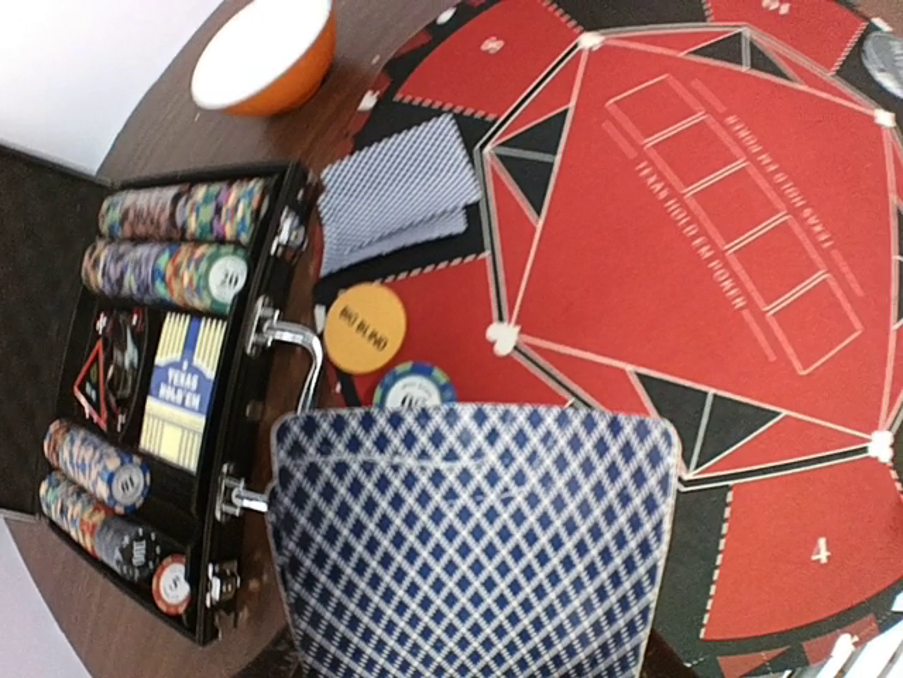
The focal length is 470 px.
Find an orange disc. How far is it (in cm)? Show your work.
Position in the image: (366, 328)
Edges: (365, 284), (365, 373)
Span in the image = 373 - 284 = 89 px
Real span ≈ 4.9 cm
Distance from the camera = focal length × real span / span in the image = 470 × 4.9 / 89 = 25.9 cm
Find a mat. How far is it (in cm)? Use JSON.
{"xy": [706, 211], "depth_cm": 21.7}
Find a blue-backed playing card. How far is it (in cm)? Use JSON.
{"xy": [466, 544], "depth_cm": 6.1}
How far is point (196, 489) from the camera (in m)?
0.221
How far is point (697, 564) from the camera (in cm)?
18.9
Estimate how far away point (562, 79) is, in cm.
25.2
